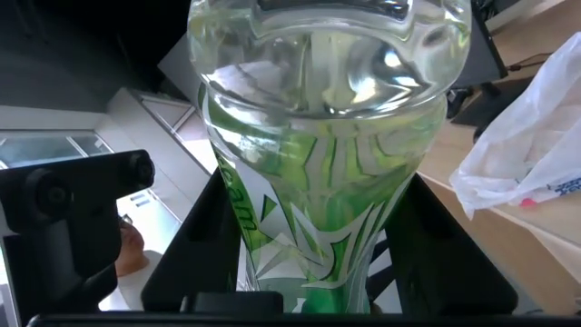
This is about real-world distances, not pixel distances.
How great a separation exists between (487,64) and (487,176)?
361 mm

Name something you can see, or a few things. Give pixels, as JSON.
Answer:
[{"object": "bottle", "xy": [328, 136]}]

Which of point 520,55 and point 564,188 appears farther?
point 520,55

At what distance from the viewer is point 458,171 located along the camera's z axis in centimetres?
61.5

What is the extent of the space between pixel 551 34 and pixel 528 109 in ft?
1.48

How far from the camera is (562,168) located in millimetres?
423

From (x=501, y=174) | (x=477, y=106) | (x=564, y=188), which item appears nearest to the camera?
(x=564, y=188)

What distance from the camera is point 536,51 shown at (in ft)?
2.91

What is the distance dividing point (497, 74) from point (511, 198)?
15.11 inches

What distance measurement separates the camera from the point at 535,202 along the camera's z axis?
0.46m

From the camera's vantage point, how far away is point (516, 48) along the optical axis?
3.100ft

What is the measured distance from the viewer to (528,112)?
0.57 m

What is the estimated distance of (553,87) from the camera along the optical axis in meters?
0.54

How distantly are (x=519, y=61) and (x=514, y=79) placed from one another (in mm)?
183

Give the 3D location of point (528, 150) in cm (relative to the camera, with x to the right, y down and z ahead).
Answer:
(45.1, -3.7, 55.5)

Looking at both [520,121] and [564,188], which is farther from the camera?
[520,121]

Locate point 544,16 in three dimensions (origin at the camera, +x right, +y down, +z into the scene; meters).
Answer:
(0.690, -0.414, 0.795)

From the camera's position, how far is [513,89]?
80.9 centimetres
